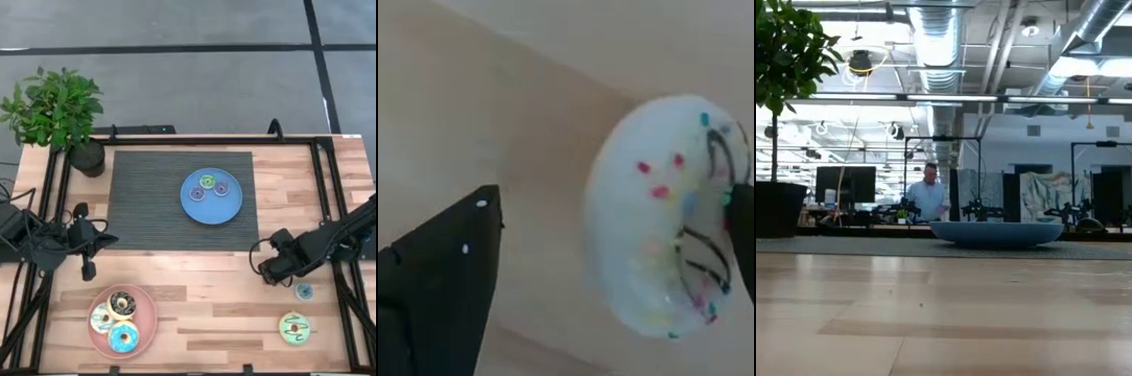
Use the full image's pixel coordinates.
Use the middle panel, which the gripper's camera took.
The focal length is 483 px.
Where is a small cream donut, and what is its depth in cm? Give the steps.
Position in the image: (664, 214)
Edges: (644, 335), (682, 95)
Apparent size = sqrt((682 - 644)^2 + (335 - 95)^2) = 243 px
Actual size ≈ 5.7 cm
Depth = focal length * actual size / apparent size = 483 * 5.7 / 243 = 11.3 cm
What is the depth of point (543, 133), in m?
0.113
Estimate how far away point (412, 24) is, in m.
0.107
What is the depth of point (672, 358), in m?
0.127
